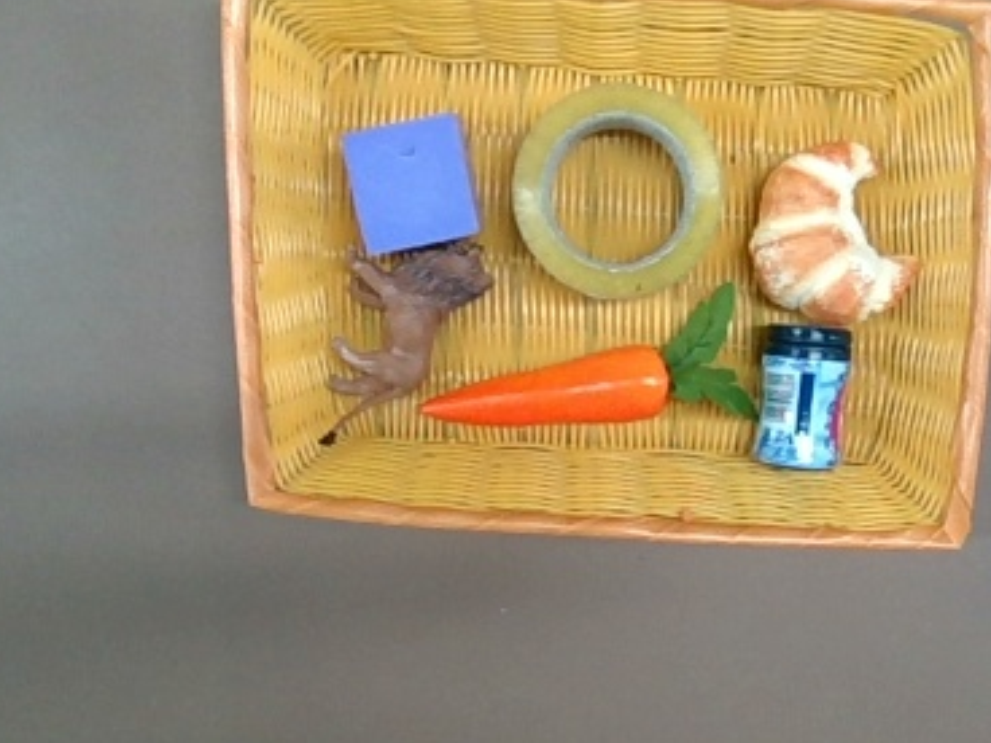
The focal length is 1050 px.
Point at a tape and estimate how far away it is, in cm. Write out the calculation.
Position in the image: (612, 109)
Edge pixels: (616, 84), (616, 297)
Span in the image = 297 − 84 = 213 px
Physical span ≈ 11.4 cm
Distance from the camera = focal length × physical span / span in the image = 1050 × 11.4 / 213 = 56.2 cm
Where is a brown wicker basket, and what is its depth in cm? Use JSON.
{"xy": [335, 44], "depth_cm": 56.6}
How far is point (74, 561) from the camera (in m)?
0.623
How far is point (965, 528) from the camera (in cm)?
57.4
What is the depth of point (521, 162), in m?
0.561
